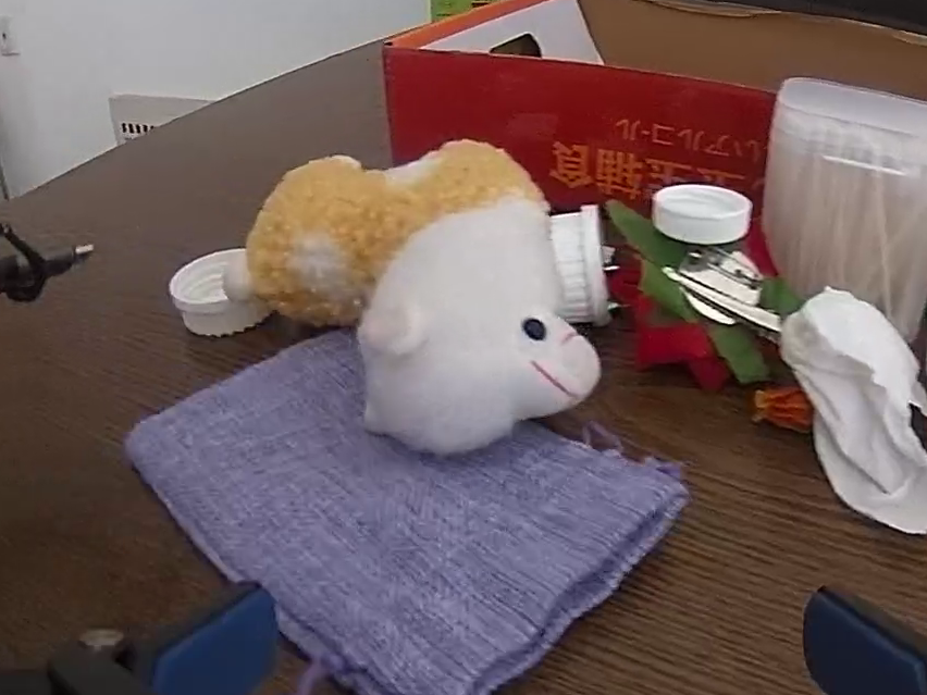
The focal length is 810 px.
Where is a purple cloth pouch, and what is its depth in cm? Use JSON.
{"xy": [422, 529], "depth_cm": 19.3}
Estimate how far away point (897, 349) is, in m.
0.216
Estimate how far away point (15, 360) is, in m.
0.277
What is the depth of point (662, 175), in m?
0.330
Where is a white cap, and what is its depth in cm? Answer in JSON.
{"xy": [210, 289], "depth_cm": 27.7}
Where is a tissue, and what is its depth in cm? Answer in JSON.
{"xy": [868, 420], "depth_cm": 21.7}
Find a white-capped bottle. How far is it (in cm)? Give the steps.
Location: (700, 219)
Opposite edges: (651, 214), (751, 214)
Span in pixels = 751 - 651 = 100 px
Actual span: about 3.1 cm
Depth = focal length * actual span / span in pixels = 810 * 3.1 / 100 = 25.1 cm
